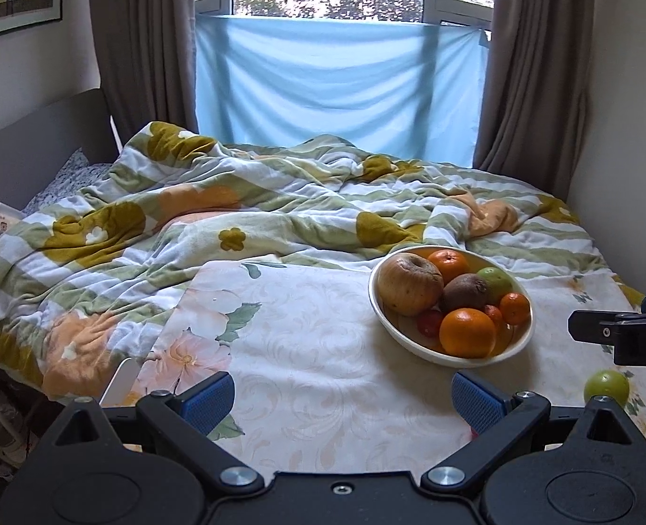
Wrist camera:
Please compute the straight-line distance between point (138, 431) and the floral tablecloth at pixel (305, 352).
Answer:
Approximately 27.0 cm.
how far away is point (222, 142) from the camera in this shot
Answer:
Approximately 159.0 cm.
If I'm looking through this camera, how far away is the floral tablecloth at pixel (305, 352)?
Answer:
Approximately 34.7 cm.
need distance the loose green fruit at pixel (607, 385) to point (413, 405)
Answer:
Approximately 20.3 cm.
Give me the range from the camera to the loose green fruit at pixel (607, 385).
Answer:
Approximately 24.5 cm.
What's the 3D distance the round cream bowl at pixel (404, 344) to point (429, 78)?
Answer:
Approximately 139.2 cm.
